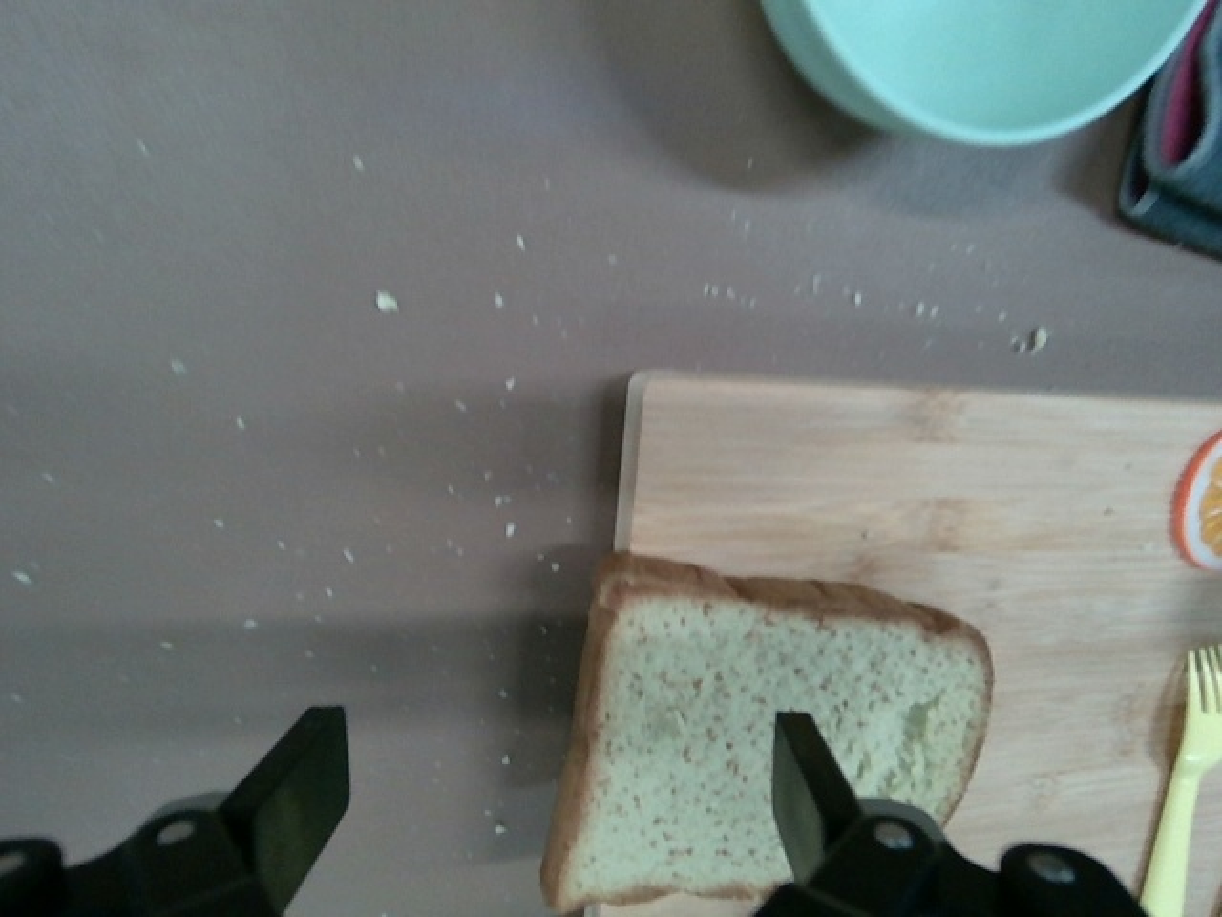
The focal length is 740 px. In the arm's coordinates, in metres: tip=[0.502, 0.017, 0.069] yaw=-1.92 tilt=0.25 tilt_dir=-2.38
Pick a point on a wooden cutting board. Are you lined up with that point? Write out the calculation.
Wooden cutting board: at (1007, 511)
Spot straight below the gripper: (527, 600)
Gap right in the image ≈ 0.161 m
Gap up in the image ≈ 0.022 m
Image right, in the arm's axes = (cos(yaw), sin(yaw)) = (cos(-1.92), sin(-1.92)) = (-0.342, -0.940)
Image up, in the arm's axes = (-sin(yaw), cos(yaw)) = (0.940, -0.342)
Move = gap right × image right + gap up × image up = 0.161 × (-0.342, -0.940) + 0.022 × (0.940, -0.342) = (-0.034, -0.159) m
Target = tip + move = (0.502, 0.017) + (-0.034, -0.159) = (0.468, -0.142) m
Distance to move = √((-0.034)² + (-0.159)²) = 0.163 m
Lined up (within 0.02 m)? 0.163 ≥ 0.02, so no
